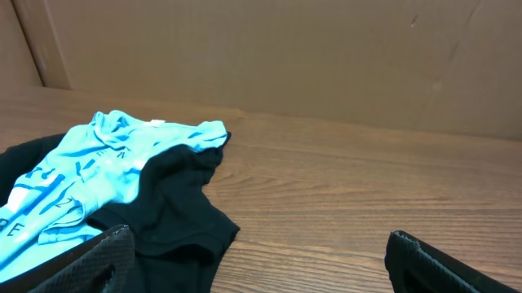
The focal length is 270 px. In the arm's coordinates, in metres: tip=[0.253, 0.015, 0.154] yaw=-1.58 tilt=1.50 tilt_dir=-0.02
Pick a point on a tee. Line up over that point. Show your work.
Tee: at (90, 166)
Going straight down, the gripper lands: below the image
Gap right in the image ≈ -0.205 m
Gap up in the image ≈ 0.213 m
Image right, in the arm's axes = (cos(yaw), sin(yaw)) = (cos(-1.58), sin(-1.58)) = (-0.009, -1.000)
Image up, in the arm's axes = (-sin(yaw), cos(yaw)) = (1.000, -0.009)
Move = gap right × image right + gap up × image up = -0.205 × (-0.009, -1.000) + 0.213 × (1.000, -0.009) = (0.215, 0.203) m
Target = tip + move = (0.253, 0.015) + (0.215, 0.203) = (0.468, 0.218) m
Length of the move = √(0.215² + 0.203²) = 0.296 m
Lined up to begin with (within 0.02 m)? 0.296 ≥ 0.02, so no
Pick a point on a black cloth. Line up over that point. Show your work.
Black cloth: at (176, 203)
Going straight down, the gripper lands: below the image
Gap right in the image ≈ -0.083 m
Gap up in the image ≈ 0.168 m
Image right, in the arm's axes = (cos(yaw), sin(yaw)) = (cos(-1.58), sin(-1.58)) = (-0.009, -1.000)
Image up, in the arm's axes = (-sin(yaw), cos(yaw)) = (1.000, -0.009)
Move = gap right × image right + gap up × image up = -0.083 × (-0.009, -1.000) + 0.168 × (1.000, -0.009) = (0.169, 0.081) m
Target = tip + move = (0.253, 0.015) + (0.169, 0.081) = (0.422, 0.096) m
Length of the move = √(0.169² + 0.081²) = 0.187 m
Lined up to begin with (within 0.02 m)? 0.187 ≥ 0.02, so no
